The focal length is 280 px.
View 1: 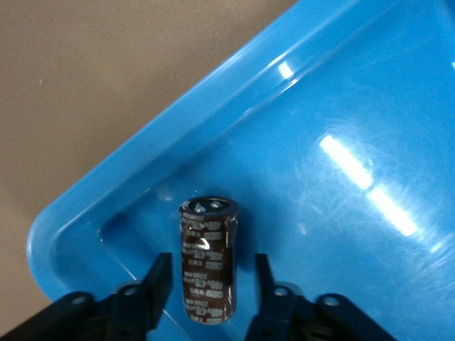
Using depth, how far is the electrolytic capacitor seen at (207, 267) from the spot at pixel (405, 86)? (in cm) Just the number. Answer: 13.0
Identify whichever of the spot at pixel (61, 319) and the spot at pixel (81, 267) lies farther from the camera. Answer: spot at pixel (81, 267)
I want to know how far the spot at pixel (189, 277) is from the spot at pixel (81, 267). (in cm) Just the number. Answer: 6.2
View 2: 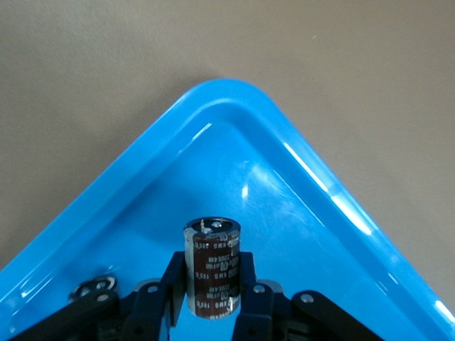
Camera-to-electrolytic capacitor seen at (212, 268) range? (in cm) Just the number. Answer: 13.5
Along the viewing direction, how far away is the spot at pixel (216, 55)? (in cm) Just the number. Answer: 18.0
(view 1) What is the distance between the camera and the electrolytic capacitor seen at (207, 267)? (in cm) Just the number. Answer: 13.3
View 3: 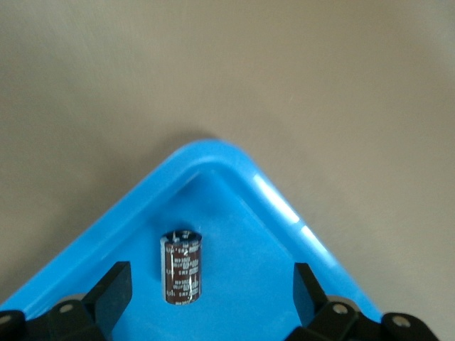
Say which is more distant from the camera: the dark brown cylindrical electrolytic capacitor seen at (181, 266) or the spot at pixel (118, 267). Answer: dark brown cylindrical electrolytic capacitor seen at (181, 266)
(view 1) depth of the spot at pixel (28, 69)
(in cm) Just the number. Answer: 14.3
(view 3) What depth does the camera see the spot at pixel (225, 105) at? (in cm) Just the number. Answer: 20.9
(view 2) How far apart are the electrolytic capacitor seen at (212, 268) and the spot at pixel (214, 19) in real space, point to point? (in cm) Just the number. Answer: 15.2
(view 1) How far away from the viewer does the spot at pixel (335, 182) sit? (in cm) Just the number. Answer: 14.7
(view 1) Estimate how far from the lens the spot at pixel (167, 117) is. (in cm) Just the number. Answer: 11.4
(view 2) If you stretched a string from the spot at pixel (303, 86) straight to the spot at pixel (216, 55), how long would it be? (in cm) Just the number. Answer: 6.3
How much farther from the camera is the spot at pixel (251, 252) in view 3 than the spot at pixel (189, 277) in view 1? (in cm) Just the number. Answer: 9.0
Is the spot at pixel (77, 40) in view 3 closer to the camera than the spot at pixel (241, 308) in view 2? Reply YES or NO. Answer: NO.
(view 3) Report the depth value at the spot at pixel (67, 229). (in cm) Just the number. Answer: 20.4
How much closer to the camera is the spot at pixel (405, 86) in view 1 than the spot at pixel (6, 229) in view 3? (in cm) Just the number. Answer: 6.6
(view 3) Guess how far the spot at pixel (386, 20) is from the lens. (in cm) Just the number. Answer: 21.8
